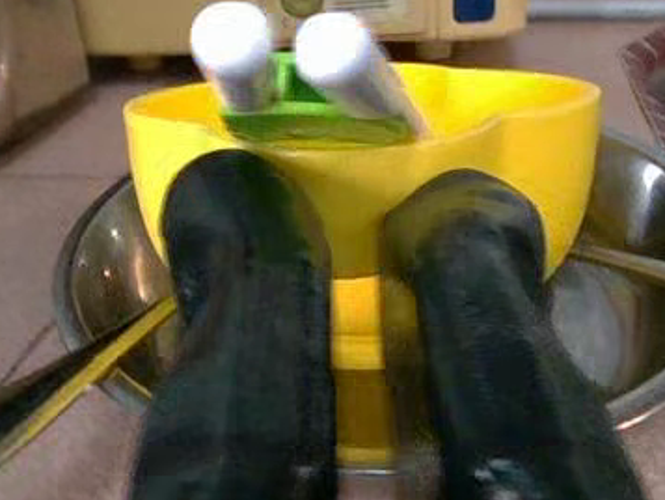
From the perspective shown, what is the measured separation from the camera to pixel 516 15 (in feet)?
1.092

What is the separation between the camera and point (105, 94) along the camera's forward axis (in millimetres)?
365

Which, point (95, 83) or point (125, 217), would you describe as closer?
point (125, 217)

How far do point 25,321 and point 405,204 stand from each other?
0.151 meters

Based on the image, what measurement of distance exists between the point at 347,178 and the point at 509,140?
0.036 metres

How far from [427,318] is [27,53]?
0.280m

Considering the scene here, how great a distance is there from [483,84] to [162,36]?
193 millimetres

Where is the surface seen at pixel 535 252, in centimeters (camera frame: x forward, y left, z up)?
(9.7, -2.6, 0.0)

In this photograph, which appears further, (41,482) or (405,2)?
(405,2)

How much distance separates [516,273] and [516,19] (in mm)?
280

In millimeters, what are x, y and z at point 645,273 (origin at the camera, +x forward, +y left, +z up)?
(167, -67, -5)

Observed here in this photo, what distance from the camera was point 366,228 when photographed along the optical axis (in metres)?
0.107

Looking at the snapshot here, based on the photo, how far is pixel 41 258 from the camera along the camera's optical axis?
9.59 inches

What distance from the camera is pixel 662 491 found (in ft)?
0.510

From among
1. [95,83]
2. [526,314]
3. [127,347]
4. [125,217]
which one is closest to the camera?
[526,314]

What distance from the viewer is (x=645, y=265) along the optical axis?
16.6 centimetres

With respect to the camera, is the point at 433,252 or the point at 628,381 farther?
the point at 628,381

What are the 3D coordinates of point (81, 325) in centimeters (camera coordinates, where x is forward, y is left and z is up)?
(16.7, 5.6, -1.7)

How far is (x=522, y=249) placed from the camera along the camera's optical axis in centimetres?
9.2

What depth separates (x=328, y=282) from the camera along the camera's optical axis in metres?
0.080

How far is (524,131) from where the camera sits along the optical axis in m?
0.128

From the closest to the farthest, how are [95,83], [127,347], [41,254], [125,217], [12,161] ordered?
[127,347], [125,217], [41,254], [12,161], [95,83]

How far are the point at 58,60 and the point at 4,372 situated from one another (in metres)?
0.178
